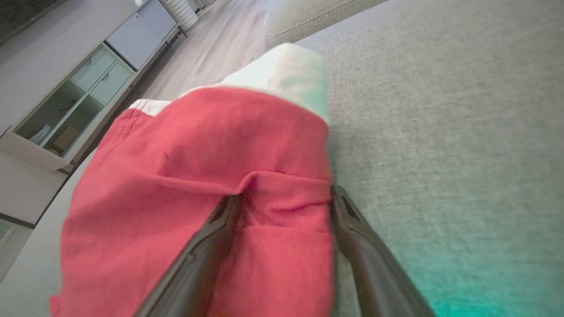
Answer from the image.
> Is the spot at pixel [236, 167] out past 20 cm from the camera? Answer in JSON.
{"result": false}
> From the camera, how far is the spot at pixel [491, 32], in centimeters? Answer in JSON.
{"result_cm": 10.6}
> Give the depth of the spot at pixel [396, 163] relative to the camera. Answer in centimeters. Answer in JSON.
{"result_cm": 9.2}
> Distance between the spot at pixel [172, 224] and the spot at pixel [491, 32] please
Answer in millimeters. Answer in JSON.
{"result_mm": 183}
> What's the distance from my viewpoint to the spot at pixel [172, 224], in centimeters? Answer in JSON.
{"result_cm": 9.0}
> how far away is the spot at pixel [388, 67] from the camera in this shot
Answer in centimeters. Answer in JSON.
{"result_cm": 12.7}
